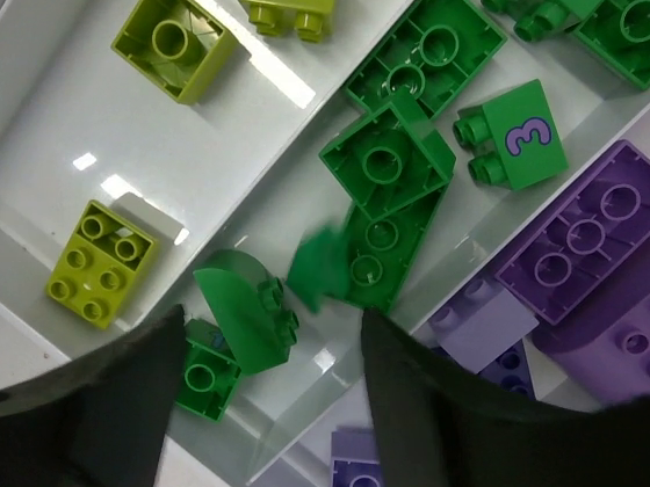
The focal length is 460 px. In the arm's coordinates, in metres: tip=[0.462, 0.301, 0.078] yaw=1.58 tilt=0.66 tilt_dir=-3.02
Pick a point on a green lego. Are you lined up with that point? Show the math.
Green lego: at (179, 46)
Going straight down, the gripper lands at: (284, 284)
Error right in the image ~ -0.038 m
Error up in the image ~ 0.092 m
Image right, in the arm's axes = (cos(yaw), sin(yaw)) = (cos(1.58), sin(1.58)) = (-0.009, 1.000)
Image up, in the arm's axes = (-sin(yaw), cos(yaw)) = (-1.000, -0.009)
Move = error right * image right + error up * image up = -0.038 * (-0.009, 1.000) + 0.092 * (-1.000, -0.009) = (-0.092, -0.039) m
Target = tip + move = (0.462, 0.301) + (-0.092, -0.039) = (0.370, 0.262) m
Length of the move = sqrt((-0.092)**2 + (-0.039)**2) = 0.100 m
Lined up (within 0.02 m)? 0.100 >= 0.02, so no
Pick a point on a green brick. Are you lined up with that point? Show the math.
Green brick: at (390, 158)
Going straight down, the gripper lands at: (284, 284)
Error right in the image ~ 0.039 m
Error up in the image ~ 0.051 m
Image right, in the arm's axes = (cos(yaw), sin(yaw)) = (cos(1.58), sin(1.58)) = (-0.009, 1.000)
Image up, in the arm's axes = (-sin(yaw), cos(yaw)) = (-1.000, -0.009)
Move = error right * image right + error up * image up = 0.039 * (-0.009, 1.000) + 0.051 * (-1.000, -0.009) = (-0.051, 0.039) m
Target = tip + move = (0.462, 0.301) + (-0.051, 0.039) = (0.411, 0.340) m
Length of the move = sqrt((-0.051)**2 + 0.039**2) = 0.064 m
Lined up (within 0.02 m)? 0.064 >= 0.02, so no
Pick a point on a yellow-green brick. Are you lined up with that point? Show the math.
Yellow-green brick: at (272, 4)
Going straight down, the gripper lands at: (284, 284)
Error right in the image ~ -0.001 m
Error up in the image ~ 0.100 m
Image right, in the arm's axes = (cos(yaw), sin(yaw)) = (cos(1.58), sin(1.58)) = (-0.009, 1.000)
Image up, in the arm's axes = (-sin(yaw), cos(yaw)) = (-1.000, -0.009)
Move = error right * image right + error up * image up = -0.001 * (-0.009, 1.000) + 0.100 * (-1.000, -0.009) = (-0.100, -0.002) m
Target = tip + move = (0.462, 0.301) + (-0.100, -0.002) = (0.362, 0.299) m
Length of the move = sqrt((-0.100)**2 + (-0.002)**2) = 0.100 m
Lined up (within 0.02 m)? 0.100 >= 0.02, so no
